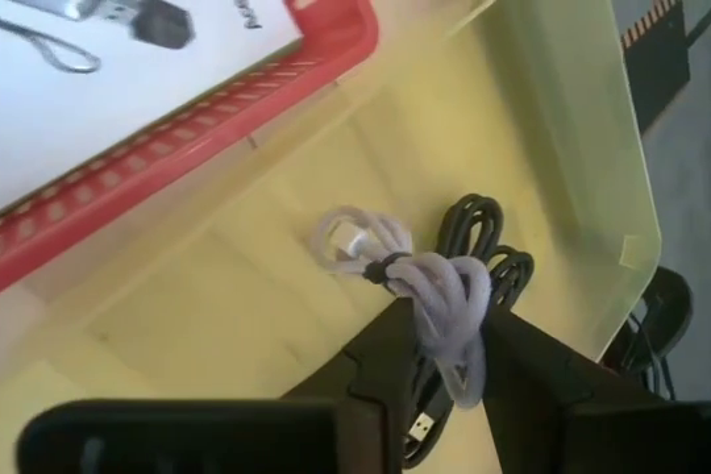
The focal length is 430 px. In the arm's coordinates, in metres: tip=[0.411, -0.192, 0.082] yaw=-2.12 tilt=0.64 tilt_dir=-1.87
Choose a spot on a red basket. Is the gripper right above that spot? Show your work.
Red basket: at (78, 204)
Going straight down, the gripper lands at: (299, 243)
Offset right in the image ≈ -0.073 m
Offset up in the image ≈ 0.028 m
Image right, in the arm's axes = (cos(yaw), sin(yaw)) = (cos(-2.12), sin(-2.12)) = (-0.522, -0.853)
Image up, in the arm's axes = (-sin(yaw), cos(yaw)) = (0.853, -0.522)
Move = offset right · image right + offset up · image up = -0.073 · (-0.522, -0.853) + 0.028 · (0.853, -0.522) = (0.062, 0.048) m
Goal = tip + move = (0.411, -0.192) + (0.062, 0.048) = (0.473, -0.144) m
Distance to move = √(0.062² + 0.048²) = 0.078 m
Lined up (within 0.02 m)? 0.078 ≥ 0.02, so no
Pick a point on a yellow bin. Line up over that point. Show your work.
Yellow bin: at (188, 307)
Going straight down, the gripper lands at: (299, 243)
Offset right in the image ≈ -0.046 m
Offset up in the image ≈ -0.019 m
Image right, in the arm's axes = (cos(yaw), sin(yaw)) = (cos(-2.12), sin(-2.12)) = (-0.522, -0.853)
Image up, in the arm's axes = (-sin(yaw), cos(yaw)) = (0.853, -0.522)
Move = offset right · image right + offset up · image up = -0.046 · (-0.522, -0.853) + (-0.019) · (0.853, -0.522) = (0.008, 0.049) m
Goal = tip + move = (0.411, -0.192) + (0.008, 0.049) = (0.419, -0.143) m
Distance to move = √(0.008² + 0.049²) = 0.050 m
Already lined up (within 0.02 m)? 0.050 ≥ 0.02, so no
